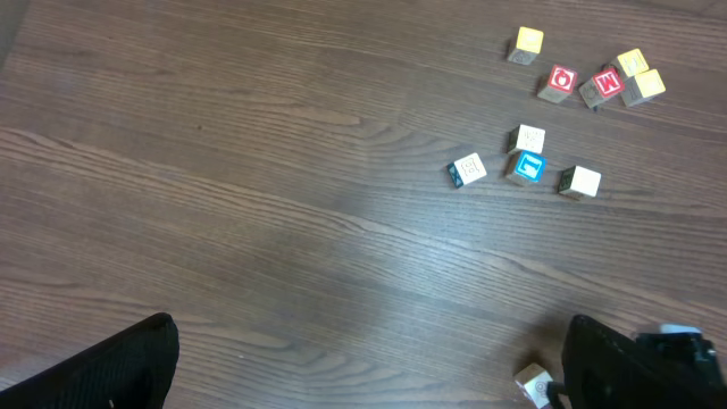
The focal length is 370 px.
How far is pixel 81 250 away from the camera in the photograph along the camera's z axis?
44.2 cm

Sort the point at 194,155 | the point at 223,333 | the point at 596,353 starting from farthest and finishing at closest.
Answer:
the point at 194,155 > the point at 223,333 > the point at 596,353

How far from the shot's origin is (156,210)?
1.472 feet

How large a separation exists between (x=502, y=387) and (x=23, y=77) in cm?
70.9

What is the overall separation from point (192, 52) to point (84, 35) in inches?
5.74

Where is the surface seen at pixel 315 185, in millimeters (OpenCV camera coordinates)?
(-61, -24, 455)

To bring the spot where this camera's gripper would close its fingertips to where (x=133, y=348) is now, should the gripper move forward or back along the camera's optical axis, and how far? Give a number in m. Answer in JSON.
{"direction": "back", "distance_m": 0.020}

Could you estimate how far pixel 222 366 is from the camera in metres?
0.43

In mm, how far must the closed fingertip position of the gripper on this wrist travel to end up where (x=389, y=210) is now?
358

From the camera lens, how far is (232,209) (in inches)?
17.71

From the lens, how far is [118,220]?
447mm

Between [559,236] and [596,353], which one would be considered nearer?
[596,353]

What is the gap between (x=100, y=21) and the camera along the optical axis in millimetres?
483

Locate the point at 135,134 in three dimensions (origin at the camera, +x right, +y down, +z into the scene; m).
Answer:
(-0.289, -0.089, 0.462)

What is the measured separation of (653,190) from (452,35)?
32.1 centimetres

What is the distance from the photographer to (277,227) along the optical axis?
0.45 meters

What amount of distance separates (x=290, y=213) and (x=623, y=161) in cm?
42.2

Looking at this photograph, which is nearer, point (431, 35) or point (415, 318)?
point (415, 318)

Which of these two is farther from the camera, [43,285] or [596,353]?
[43,285]

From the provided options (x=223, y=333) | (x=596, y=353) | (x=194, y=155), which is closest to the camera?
(x=596, y=353)

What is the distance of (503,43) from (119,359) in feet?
1.74

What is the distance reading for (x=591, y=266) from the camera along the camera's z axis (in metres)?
0.44

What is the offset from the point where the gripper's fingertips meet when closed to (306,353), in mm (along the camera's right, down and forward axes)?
(-68, 139, 333)

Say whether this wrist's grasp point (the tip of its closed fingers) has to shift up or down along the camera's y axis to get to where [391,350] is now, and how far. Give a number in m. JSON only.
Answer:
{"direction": "down", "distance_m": 0.135}

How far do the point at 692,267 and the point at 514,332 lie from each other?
23.5 centimetres

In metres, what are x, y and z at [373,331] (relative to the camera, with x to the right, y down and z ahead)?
(0.009, 0.147, 0.432)

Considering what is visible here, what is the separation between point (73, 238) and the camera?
0.44 meters
